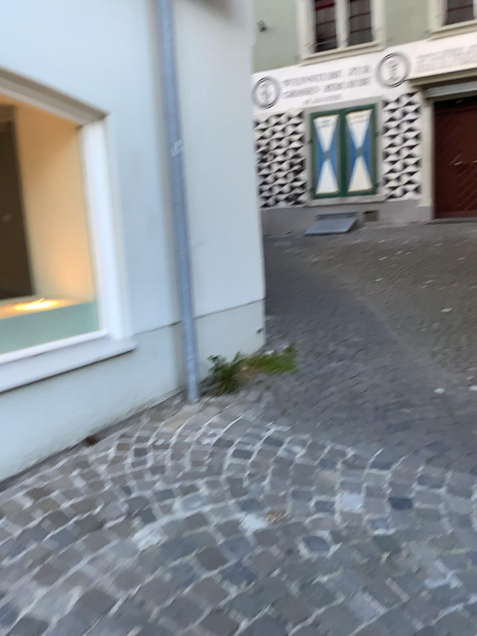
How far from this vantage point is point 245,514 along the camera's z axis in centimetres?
200

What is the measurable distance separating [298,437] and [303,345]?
1.30 metres

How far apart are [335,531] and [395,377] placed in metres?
1.58

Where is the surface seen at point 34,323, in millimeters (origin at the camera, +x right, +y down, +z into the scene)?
(-970, 57, 2533)

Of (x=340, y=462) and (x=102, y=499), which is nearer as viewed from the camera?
(x=102, y=499)

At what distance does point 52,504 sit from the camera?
2.10m

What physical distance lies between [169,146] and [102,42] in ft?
2.03

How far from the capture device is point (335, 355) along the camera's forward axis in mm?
3676

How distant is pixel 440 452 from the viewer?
7.74 ft

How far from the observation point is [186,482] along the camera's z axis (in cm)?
222

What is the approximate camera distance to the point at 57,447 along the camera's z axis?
2.47 m

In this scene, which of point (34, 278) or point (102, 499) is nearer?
point (102, 499)

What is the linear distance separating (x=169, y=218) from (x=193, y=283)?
1.37 feet

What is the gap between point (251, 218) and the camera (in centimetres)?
353

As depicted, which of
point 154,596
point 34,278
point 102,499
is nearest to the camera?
point 154,596

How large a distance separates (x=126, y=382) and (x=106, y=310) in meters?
0.40

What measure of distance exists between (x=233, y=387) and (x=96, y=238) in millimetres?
1209

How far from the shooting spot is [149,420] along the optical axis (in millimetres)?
2869

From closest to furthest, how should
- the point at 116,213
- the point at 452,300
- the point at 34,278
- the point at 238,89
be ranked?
the point at 116,213
the point at 34,278
the point at 238,89
the point at 452,300

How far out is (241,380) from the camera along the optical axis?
10.8ft

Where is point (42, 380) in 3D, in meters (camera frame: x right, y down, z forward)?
(-0.88, 0.31, 2.38)

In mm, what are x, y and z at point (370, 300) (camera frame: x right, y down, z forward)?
(1195, -94, 4762)

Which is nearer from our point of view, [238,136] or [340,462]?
[340,462]
